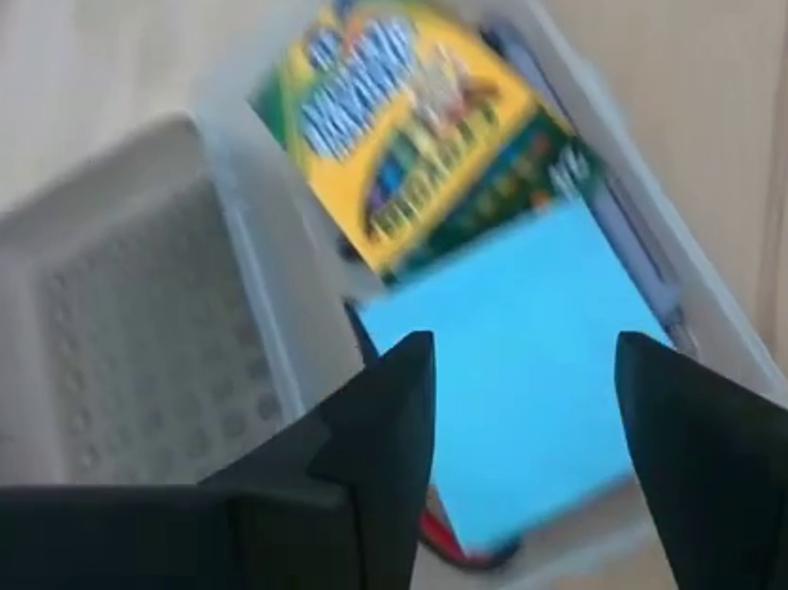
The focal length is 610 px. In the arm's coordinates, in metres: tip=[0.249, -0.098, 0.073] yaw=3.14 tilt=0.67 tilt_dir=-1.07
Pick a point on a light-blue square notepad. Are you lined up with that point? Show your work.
Light-blue square notepad: at (537, 354)
Going straight down, the gripper lands at: (589, 372)
Offset right in the image ≈ -0.014 m
Offset up in the image ≈ 0.005 m
Image right, in the arm's axes = (cos(yaw), sin(yaw)) = (cos(3.14), sin(3.14)) = (-1.000, 0.002)
Image up, in the arm's axes = (-sin(yaw), cos(yaw)) = (-0.002, -1.000)
Move = offset right * image right + offset up * image up = -0.014 * (-1.000, 0.002) + 0.005 * (-0.002, -1.000) = (0.014, -0.005) m
New position = tip + move = (0.249, -0.098) + (0.014, -0.005) = (0.263, -0.103) m
Length of the move = sqrt(0.014^2 + (-0.005)^2) = 0.015 m
Lined up (within 0.02 m)? 0.015 < 0.02, so yes
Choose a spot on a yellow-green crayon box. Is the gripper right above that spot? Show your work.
Yellow-green crayon box: at (403, 133)
Going straight down, the gripper lands at: (589, 372)
Offset right in the image ≈ -0.052 m
Offset up in the image ≈ 0.073 m
Image right, in the arm's axes = (cos(yaw), sin(yaw)) = (cos(3.14), sin(3.14)) = (-1.000, 0.002)
Image up, in the arm's axes = (-sin(yaw), cos(yaw)) = (-0.002, -1.000)
Move = offset right * image right + offset up * image up = -0.052 * (-1.000, 0.002) + 0.073 * (-0.002, -1.000) = (0.052, -0.073) m
New position = tip + move = (0.249, -0.098) + (0.052, -0.073) = (0.301, -0.171) m
Length of the move = sqrt(0.052^2 + (-0.073)^2) = 0.090 m
Lined up (within 0.02 m)? 0.090 >= 0.02, so no
